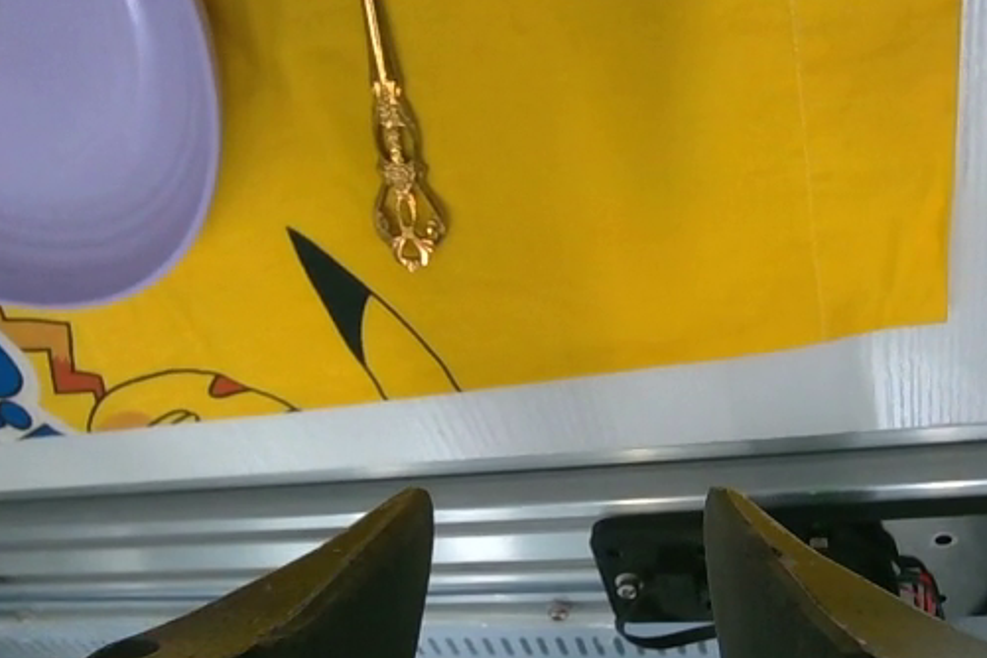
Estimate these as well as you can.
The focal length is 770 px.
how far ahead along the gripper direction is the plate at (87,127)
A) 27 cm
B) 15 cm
B)

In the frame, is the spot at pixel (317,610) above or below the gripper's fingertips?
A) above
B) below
B)

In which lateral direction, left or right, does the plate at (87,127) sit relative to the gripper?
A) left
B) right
A)

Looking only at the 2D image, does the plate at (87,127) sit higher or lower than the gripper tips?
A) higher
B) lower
A)

